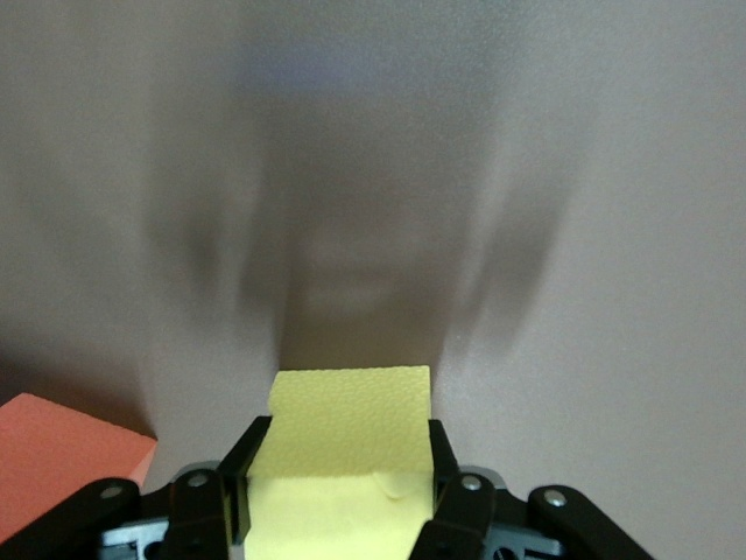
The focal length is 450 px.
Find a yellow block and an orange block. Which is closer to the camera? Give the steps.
Yellow block: pixel (340, 473), depth ≈ 12.3 cm
Orange block: pixel (58, 448), depth ≈ 17.4 cm
Depths: 12.3 < 17.4
Closer to the camera: yellow block
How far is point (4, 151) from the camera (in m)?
0.158
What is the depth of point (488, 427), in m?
0.180
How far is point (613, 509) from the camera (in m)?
0.188
